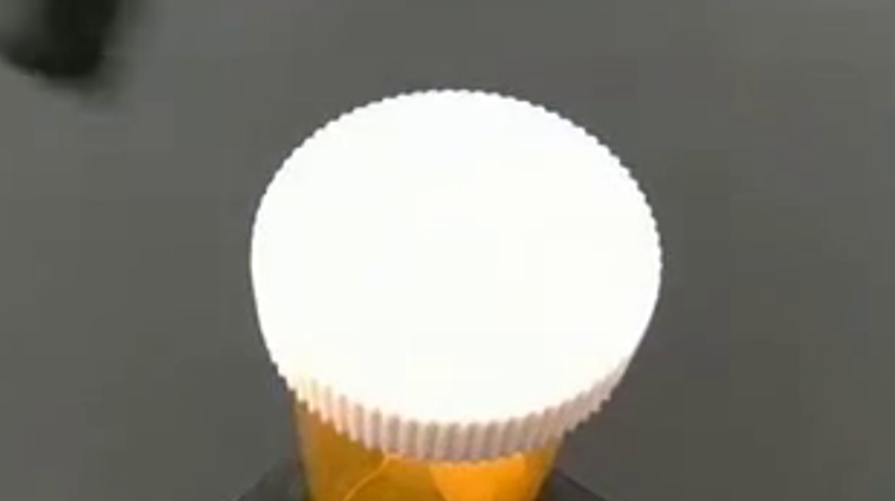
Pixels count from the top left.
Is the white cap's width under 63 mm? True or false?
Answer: true
